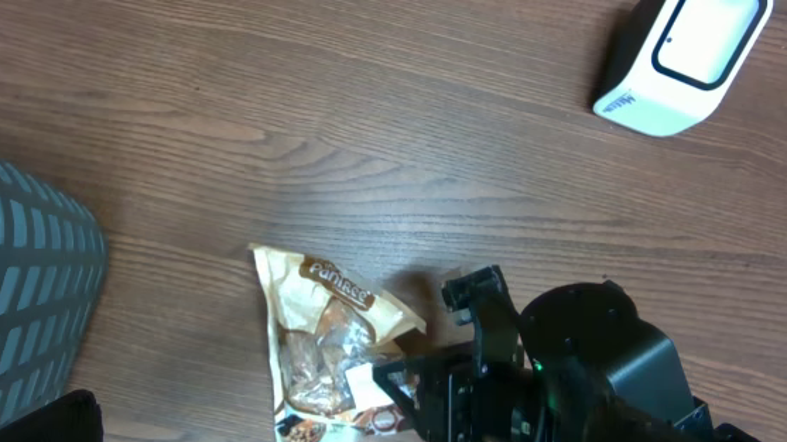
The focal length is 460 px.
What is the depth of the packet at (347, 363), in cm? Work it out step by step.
Real span ≈ 16.2 cm
Edges: (335, 266), (358, 440)
Span in the image = √((358 - 335)² + (440 - 266)²) = 176 px
Depth = focal length · real span / span in the image = 460 · 16.2 / 176 = 42.3 cm
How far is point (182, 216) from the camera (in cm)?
41.7
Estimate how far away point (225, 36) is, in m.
0.424
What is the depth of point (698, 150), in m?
0.469
